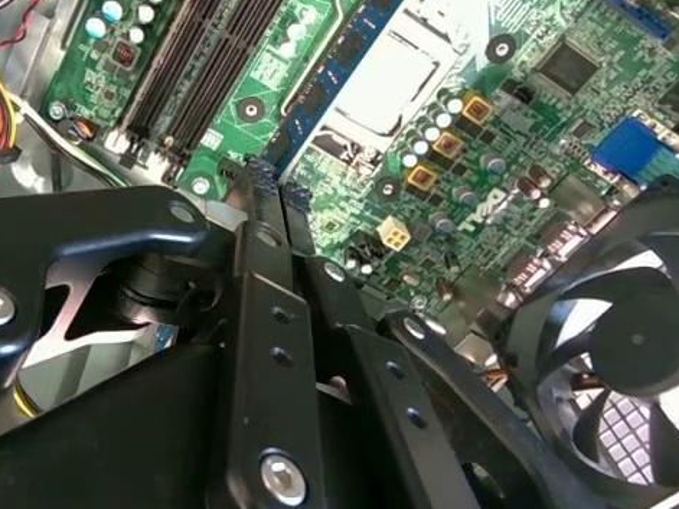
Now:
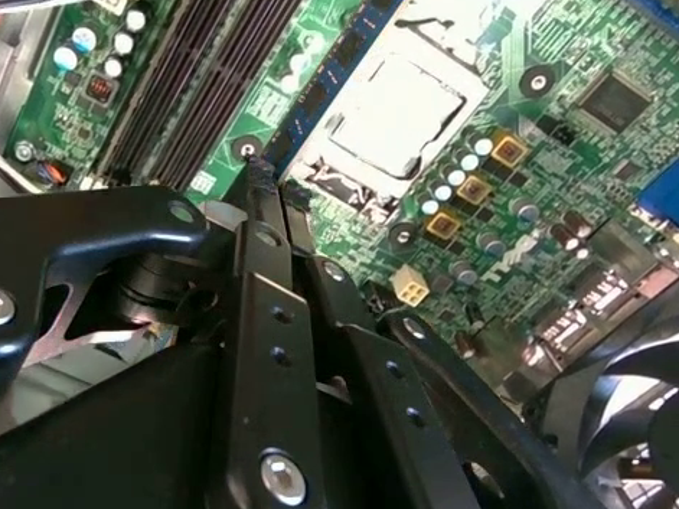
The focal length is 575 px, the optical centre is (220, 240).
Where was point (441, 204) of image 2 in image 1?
[420, 157]
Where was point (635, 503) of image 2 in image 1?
[582, 407]
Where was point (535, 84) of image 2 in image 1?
[499, 51]
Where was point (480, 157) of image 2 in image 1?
[453, 116]
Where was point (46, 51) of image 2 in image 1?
[79, 21]
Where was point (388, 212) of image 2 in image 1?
[373, 166]
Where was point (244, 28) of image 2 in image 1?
[248, 1]
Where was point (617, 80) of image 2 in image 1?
[570, 47]
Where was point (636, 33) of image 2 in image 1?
[584, 6]
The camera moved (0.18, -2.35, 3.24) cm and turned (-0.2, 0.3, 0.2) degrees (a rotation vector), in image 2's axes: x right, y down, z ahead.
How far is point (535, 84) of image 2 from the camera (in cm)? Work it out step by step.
Match in image 1: (499, 51)
Lens distortion: small
Corrected for the turn = (499, 51) rotated by (0.2, -0.3, -0.2) degrees = (495, 48)
Shift in x = 495 - 535 = -40 px
Pixels from centre = 495 - 220 = 275 px
Depth = (focal length * move right - pixels from centre * move ahead) / shift = (575 * 0.18 - 275 * 3.24) / (-40) = (103.5 - 891) / (-40) = -787.5 / (-40) = 19.7 cm
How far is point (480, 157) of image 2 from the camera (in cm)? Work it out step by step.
Match in image 1: (453, 116)
Lens distortion: small
Corrected for the turn = (453, 116) rotated by (0.2, -0.3, -0.2) degrees = (449, 113)
Shift in y = 113 - 157 = -44 px
Pixels from centre = 113 - 240 = -127 px
Depth = (focal length * move down - pixels from centre * move ahead) / shift = (575 * (-2.35) - (-127) * 3.24) / (-44) = (-1351.25 - (-411.48)) / (-44) = -939.77 / (-44) = 21.4 cm
